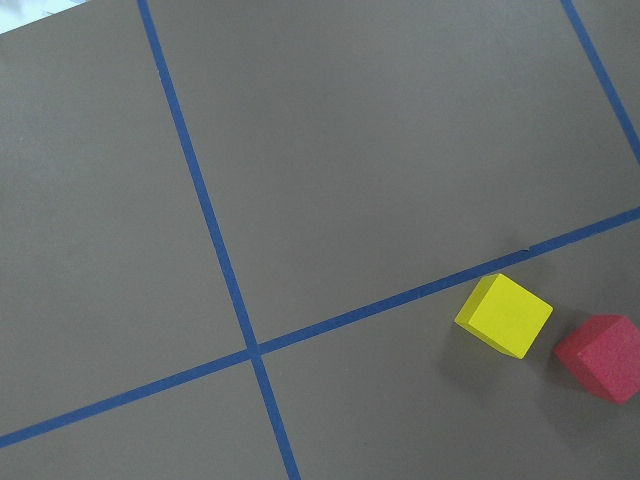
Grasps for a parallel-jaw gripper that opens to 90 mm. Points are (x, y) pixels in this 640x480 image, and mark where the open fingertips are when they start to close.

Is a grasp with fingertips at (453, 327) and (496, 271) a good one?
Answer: Yes

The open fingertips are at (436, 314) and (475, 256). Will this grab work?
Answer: No

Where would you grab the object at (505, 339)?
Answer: [[455, 287], [536, 350]]

